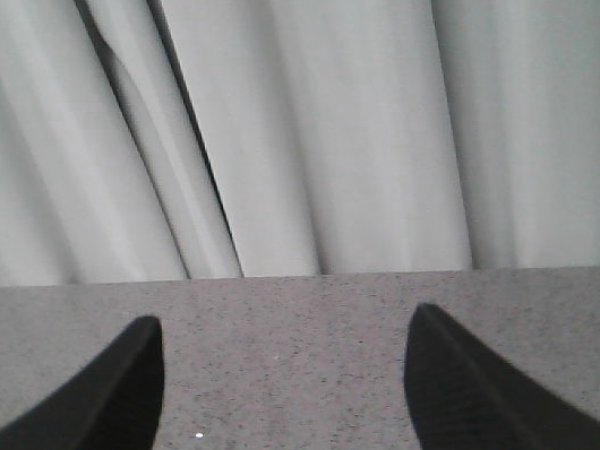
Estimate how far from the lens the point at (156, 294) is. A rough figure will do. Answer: 0.68 m.
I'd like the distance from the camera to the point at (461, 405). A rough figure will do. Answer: 0.09 m.
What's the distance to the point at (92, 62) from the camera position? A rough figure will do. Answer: 0.59 m.
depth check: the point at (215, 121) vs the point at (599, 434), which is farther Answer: The point at (215, 121).
